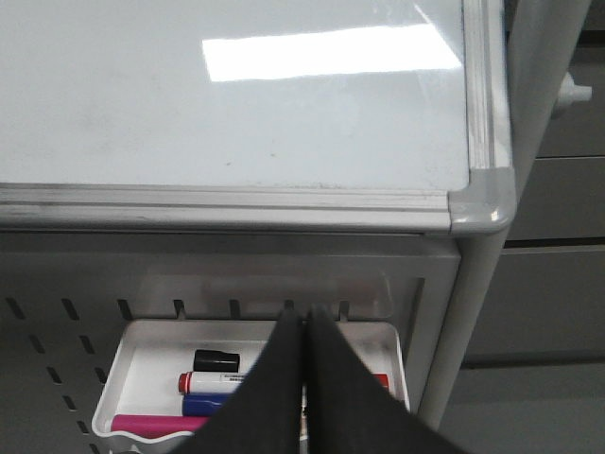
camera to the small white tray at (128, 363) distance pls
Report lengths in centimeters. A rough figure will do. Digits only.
35
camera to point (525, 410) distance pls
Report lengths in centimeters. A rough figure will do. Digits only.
113
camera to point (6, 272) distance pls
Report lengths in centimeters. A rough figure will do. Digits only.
31
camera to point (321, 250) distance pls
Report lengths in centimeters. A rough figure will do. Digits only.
29
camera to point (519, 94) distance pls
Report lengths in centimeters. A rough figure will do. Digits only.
23
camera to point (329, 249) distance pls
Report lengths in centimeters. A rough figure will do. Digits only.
29
